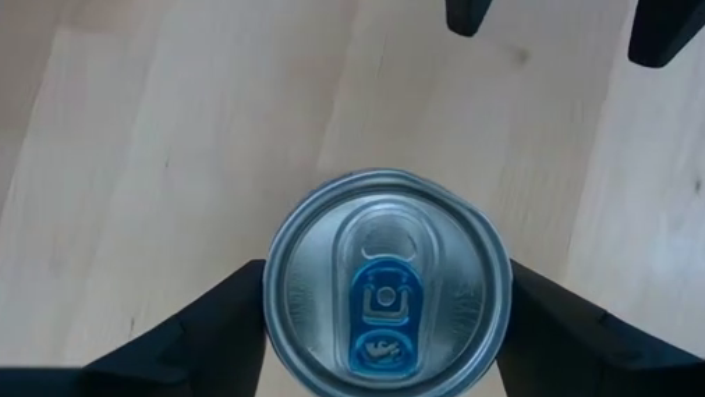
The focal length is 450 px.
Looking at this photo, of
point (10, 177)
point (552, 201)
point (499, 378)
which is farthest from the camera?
point (552, 201)

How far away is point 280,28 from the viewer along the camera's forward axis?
8.76 inches

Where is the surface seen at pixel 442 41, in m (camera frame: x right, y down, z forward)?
(0.046, -0.081, 0.236)

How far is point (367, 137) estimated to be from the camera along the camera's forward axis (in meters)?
0.23

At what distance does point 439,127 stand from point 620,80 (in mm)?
105

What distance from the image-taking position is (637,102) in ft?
0.83

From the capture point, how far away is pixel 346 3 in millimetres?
228

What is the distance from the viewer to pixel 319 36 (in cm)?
22.6

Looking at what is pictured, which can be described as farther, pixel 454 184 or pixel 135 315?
pixel 454 184

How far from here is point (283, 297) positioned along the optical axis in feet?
0.29

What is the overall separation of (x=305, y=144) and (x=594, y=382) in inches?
6.92

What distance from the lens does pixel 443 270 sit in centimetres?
9.0

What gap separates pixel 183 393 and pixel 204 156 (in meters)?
0.17

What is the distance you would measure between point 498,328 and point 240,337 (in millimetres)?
49

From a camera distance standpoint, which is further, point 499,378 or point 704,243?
point 704,243

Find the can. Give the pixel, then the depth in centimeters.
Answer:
(386, 294), 8.9 centimeters

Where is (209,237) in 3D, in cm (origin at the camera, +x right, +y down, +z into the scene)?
(-6.9, 1.9, 21.4)

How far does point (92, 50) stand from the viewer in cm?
20.7
